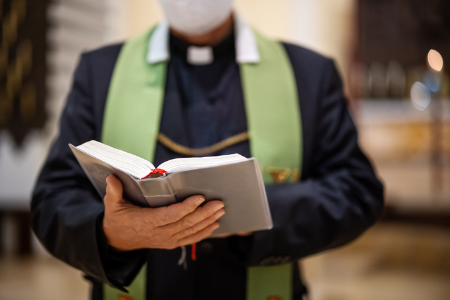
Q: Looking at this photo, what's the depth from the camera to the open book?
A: Approximately 29.0 inches
